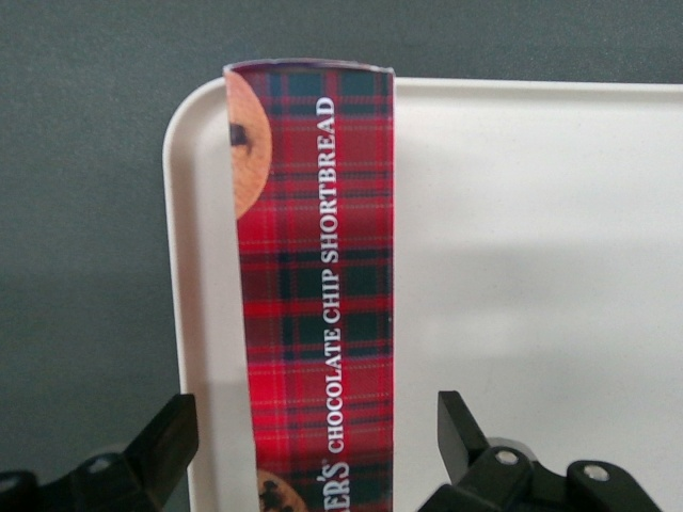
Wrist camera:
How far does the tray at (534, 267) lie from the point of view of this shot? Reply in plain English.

Measured from the camera, the tray at (534, 267) is 196 mm away.

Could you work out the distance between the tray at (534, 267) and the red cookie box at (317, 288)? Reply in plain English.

The Euclidean distance from the tray at (534, 267) to the red cookie box at (317, 288) measures 125 mm.

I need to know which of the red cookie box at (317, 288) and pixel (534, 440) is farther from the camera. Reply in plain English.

Between the red cookie box at (317, 288) and pixel (534, 440), the one lying at greater depth is pixel (534, 440).

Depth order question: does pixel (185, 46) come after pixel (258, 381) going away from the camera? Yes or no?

yes

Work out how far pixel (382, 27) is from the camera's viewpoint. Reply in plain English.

Relative to the camera, pixel (382, 27) sits at a depth of 174 mm.

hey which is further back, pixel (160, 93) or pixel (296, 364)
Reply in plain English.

Ranking pixel (160, 93) and pixel (296, 364) by depth, the farther comes out as pixel (160, 93).

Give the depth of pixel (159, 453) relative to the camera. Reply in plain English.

The picture puts pixel (159, 453) at a depth of 120 mm.

